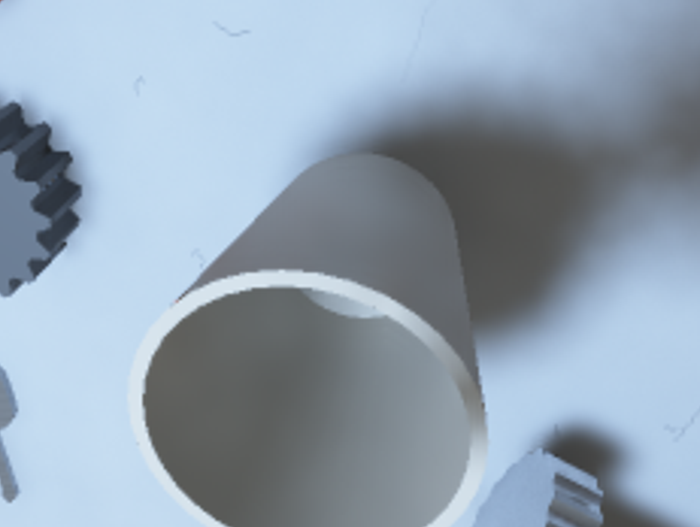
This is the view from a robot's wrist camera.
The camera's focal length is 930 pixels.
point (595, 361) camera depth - 25.0 centimeters
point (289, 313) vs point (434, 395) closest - point (434, 395)
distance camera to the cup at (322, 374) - 23.0 centimeters
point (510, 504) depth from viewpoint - 25.3 centimeters
